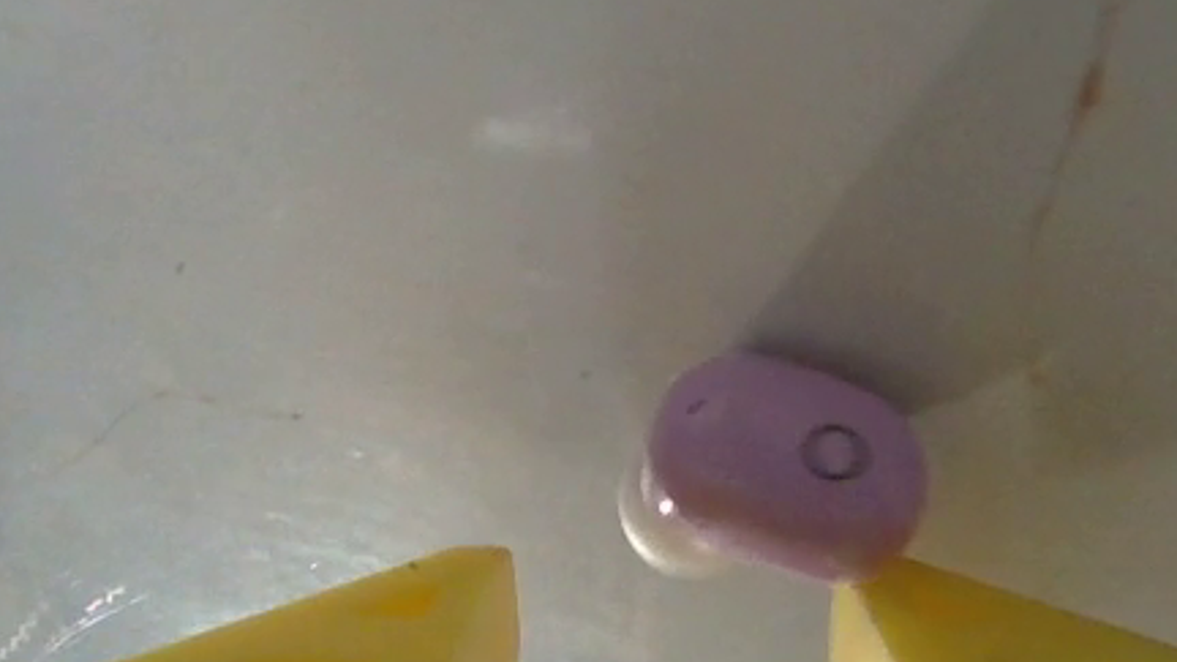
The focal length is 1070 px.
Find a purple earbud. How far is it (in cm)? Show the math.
Pixel: (777, 461)
Opposite edges: (640, 461), (926, 472)
Span in the image = √((926 - 640)² + (472 - 461)²) = 286 px
True span ≈ 2.3 cm
Distance from the camera = focal length × true span / span in the image = 1070 × 2.3 / 286 = 8.6 cm
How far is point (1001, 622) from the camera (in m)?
0.076
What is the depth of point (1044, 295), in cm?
7.6
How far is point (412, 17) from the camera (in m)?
0.083
